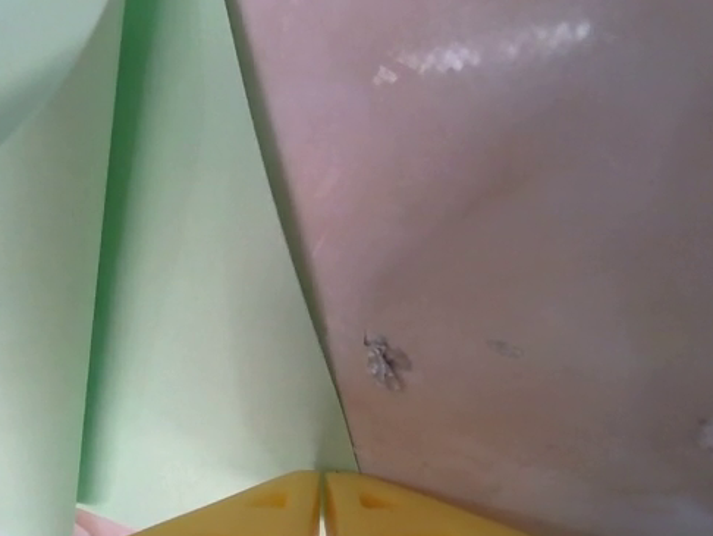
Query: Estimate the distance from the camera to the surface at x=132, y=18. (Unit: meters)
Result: 0.070 metres.
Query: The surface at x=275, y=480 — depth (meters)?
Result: 0.083 metres.
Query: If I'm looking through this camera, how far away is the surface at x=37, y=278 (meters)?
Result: 0.079 metres.
